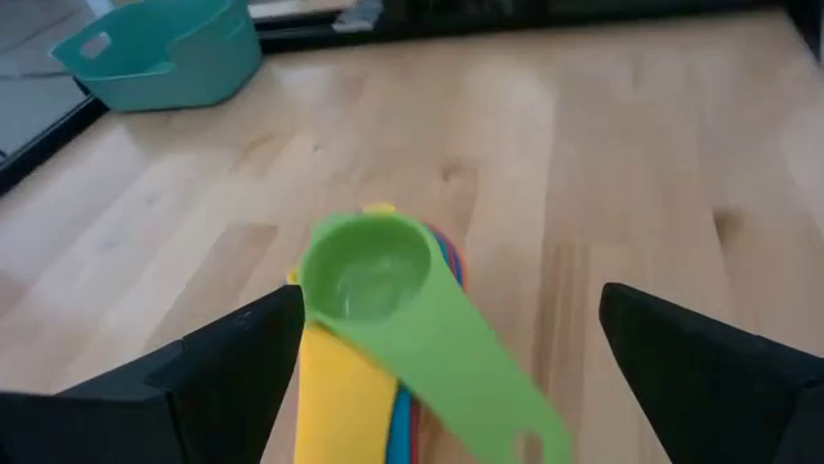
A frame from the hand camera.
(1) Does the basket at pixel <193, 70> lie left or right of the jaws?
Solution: left
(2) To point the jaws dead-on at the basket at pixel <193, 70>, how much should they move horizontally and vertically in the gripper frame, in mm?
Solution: left by 239 / up by 70
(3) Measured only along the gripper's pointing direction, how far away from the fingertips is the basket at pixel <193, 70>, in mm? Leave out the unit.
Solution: 360
